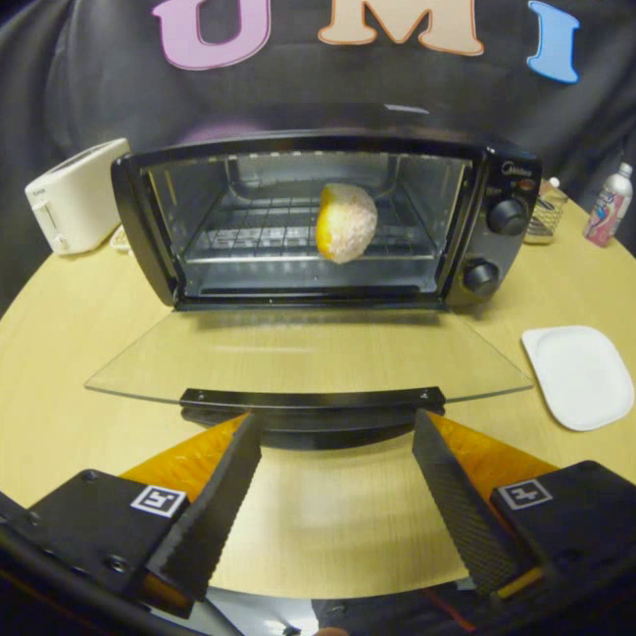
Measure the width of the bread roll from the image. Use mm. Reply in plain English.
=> roughly 47 mm
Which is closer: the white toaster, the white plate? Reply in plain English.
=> Going with the white plate.
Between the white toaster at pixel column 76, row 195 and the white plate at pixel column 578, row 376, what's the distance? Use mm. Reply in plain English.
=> About 713 mm.
